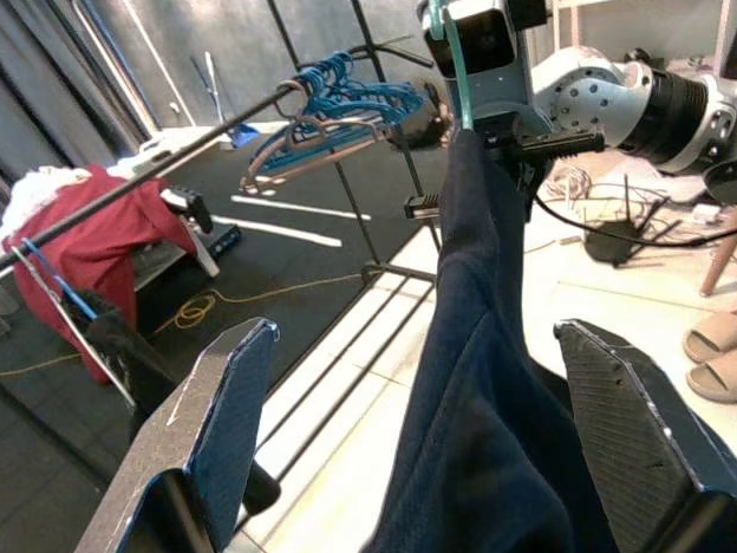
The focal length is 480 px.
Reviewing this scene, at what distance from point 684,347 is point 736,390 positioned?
14.0cm

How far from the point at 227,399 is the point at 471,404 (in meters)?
0.070

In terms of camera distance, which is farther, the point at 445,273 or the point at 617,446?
the point at 445,273

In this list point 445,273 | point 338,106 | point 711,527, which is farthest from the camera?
point 338,106

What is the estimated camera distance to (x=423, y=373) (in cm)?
13.8

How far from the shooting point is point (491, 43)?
0.910 ft

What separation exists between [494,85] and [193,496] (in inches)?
11.66

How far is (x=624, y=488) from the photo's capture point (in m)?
0.080

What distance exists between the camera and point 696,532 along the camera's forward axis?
0.066 metres

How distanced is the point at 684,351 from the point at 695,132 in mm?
1022

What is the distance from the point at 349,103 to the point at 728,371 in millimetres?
1050

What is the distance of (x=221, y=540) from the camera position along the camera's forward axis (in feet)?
0.254

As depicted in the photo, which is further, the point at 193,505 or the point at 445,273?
the point at 445,273

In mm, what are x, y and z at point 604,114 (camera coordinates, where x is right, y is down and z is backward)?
(171, -118, -343)

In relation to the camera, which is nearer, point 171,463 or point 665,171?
point 171,463

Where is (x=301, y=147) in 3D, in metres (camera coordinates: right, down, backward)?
(-0.145, -0.279, -1.027)

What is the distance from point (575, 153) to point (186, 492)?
0.947ft

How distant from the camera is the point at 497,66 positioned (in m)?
0.290

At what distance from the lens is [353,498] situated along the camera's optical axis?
3.585ft

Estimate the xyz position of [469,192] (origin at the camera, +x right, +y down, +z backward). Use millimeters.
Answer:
(48, -41, -231)

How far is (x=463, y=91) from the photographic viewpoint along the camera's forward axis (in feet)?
0.899

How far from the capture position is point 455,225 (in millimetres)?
214

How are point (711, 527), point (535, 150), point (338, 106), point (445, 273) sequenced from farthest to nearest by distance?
point (338, 106)
point (535, 150)
point (445, 273)
point (711, 527)
